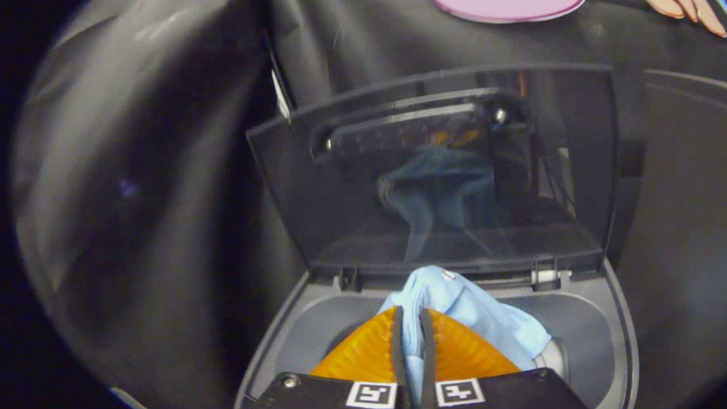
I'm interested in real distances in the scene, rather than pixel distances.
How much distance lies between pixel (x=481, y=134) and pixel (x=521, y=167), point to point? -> 4.4cm.
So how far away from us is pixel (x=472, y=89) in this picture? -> 16.4cm.
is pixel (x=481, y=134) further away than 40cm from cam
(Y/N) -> N.
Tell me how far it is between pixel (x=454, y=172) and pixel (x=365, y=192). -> 8.2cm.
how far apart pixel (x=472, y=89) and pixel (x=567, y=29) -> 28.3cm.
